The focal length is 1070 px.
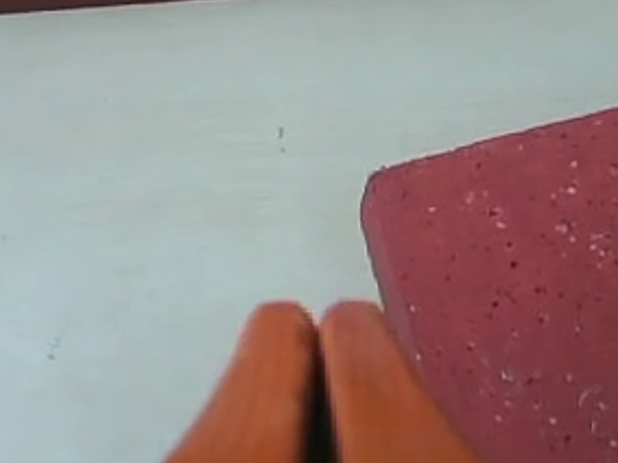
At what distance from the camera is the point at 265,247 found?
369mm

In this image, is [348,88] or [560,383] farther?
[348,88]

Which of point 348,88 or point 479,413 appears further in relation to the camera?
point 348,88

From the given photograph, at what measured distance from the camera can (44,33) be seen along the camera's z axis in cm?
38.6

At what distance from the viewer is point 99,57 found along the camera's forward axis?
0.384 meters

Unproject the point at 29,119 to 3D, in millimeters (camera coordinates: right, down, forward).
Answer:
(-99, -40, 379)

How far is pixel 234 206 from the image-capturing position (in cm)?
37.2

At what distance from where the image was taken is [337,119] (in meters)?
0.380

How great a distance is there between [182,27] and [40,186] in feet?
0.251

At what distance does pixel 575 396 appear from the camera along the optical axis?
0.310 m

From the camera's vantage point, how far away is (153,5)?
39.0 centimetres

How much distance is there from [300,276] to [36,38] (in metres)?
0.130

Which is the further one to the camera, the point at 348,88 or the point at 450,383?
the point at 348,88

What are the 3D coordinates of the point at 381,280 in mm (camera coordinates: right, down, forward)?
(22, 15, 339)

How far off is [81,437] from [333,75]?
0.149m

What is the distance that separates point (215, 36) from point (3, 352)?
131 mm

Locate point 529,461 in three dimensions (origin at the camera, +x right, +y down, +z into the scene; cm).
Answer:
(6.0, 6.2, 30.5)

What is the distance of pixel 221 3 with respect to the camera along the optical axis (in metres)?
0.390

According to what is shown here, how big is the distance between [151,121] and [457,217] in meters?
0.120

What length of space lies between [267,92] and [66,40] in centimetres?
7.6

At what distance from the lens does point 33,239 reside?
14.50 inches
